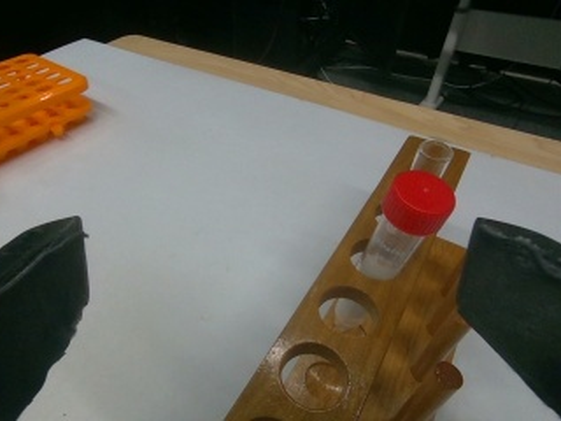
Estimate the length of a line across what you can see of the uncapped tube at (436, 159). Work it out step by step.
Actual size: about 1.4 cm
Endpoints: (418, 152), (449, 164)
Size in the image = sqrt((449 - 418)^2 + (164 - 152)^2) = 33 px
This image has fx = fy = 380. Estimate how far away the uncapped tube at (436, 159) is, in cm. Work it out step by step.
Distance from the camera = focal length * actual size / size in the image = 380 * 1.4 / 33 = 16.1 cm
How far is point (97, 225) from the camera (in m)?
0.304
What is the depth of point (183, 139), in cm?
39.0
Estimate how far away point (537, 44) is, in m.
1.327
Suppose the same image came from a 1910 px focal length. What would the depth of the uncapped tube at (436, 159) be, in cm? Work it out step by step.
Distance from the camera = focal length * actual size / size in the image = 1910 * 1.4 / 33 = 81.0 cm
